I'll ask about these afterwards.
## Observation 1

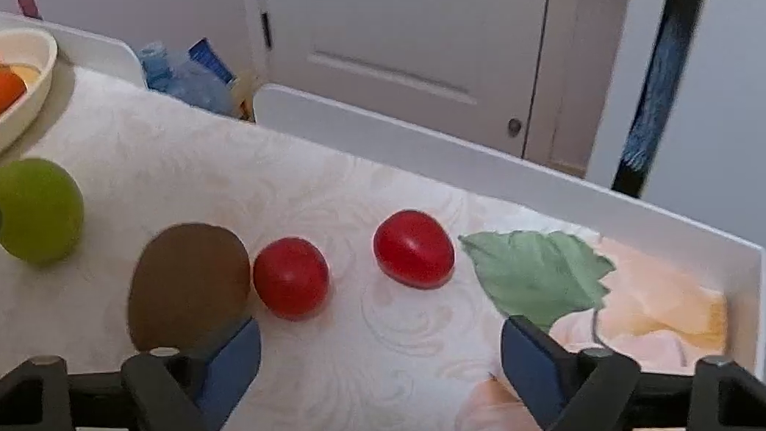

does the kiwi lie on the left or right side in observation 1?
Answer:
Left
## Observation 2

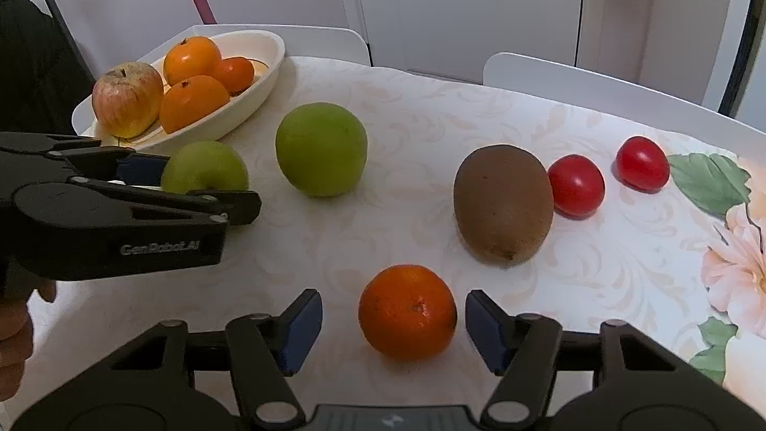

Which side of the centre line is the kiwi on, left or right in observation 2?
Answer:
Right
